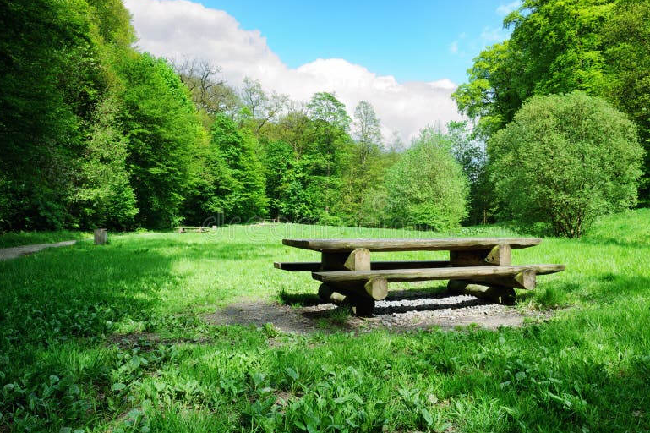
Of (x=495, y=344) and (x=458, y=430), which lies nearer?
(x=458, y=430)

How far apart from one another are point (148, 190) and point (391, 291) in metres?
27.4

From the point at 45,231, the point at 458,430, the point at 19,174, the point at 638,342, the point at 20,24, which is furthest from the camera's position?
the point at 45,231

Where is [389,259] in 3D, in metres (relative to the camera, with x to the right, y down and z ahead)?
(2.17, 1.44, 12.37)

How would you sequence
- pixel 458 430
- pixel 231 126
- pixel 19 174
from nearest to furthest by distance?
1. pixel 458 430
2. pixel 19 174
3. pixel 231 126

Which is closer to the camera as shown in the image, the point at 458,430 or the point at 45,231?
the point at 458,430

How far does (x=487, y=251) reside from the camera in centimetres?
656

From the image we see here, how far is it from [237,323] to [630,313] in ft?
15.5

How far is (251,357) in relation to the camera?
10.4 feet

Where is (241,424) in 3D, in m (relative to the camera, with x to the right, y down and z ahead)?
(-0.49, 1.22, 2.16)

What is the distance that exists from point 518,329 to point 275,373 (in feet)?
9.62

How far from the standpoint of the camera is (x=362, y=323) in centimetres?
500

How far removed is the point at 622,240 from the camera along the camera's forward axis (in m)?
14.3

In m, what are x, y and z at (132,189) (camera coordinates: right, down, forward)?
(-13.85, -1.92, 26.69)

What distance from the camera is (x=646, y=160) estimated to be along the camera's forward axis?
2358cm

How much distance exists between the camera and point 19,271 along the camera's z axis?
26.8 feet

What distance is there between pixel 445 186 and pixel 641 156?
14660mm

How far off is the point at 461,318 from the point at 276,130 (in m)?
47.7

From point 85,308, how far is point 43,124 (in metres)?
10.8

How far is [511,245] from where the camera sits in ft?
21.6

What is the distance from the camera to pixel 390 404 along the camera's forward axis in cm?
239

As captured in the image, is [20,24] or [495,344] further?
[20,24]

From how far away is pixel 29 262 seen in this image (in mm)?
9592
